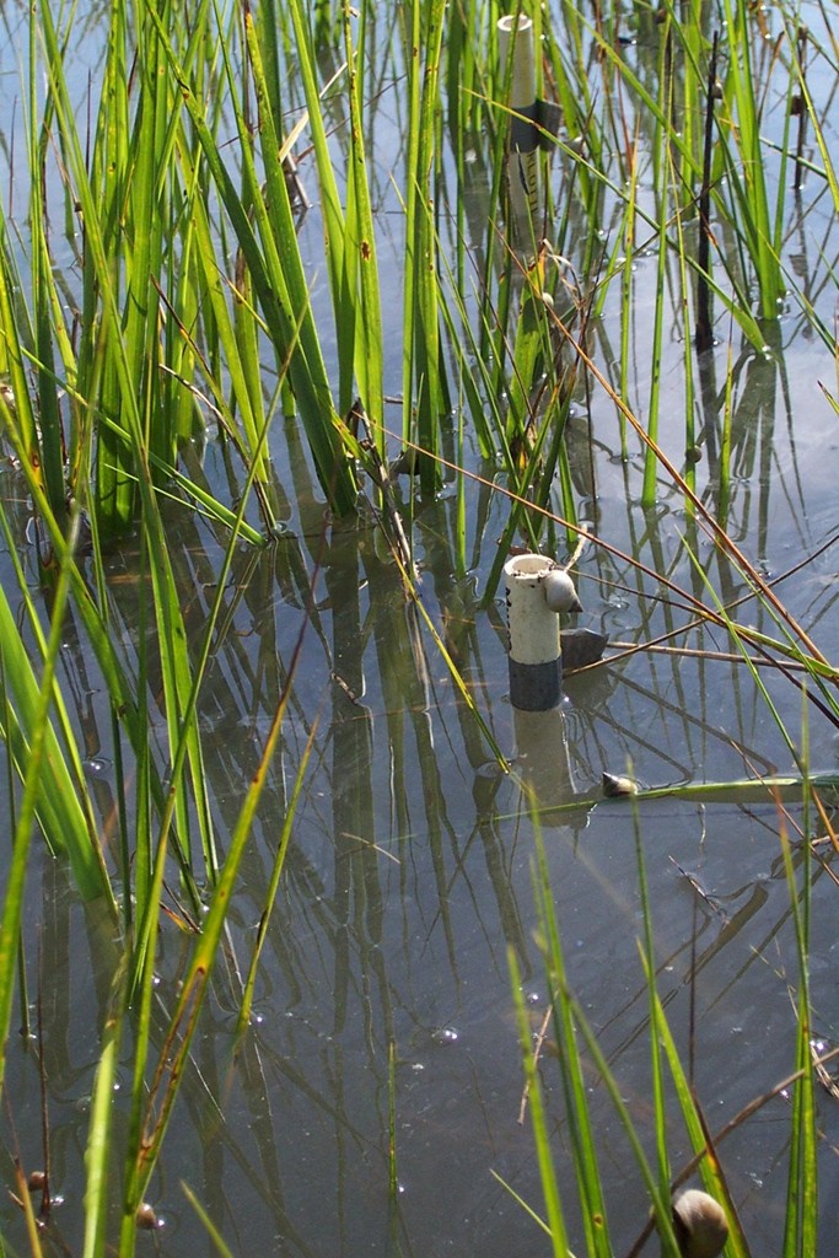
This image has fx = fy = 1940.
Prompt: Jaw opening for the white pipe with black band near (x=532, y=635)?
Response: 2.8 centimetres

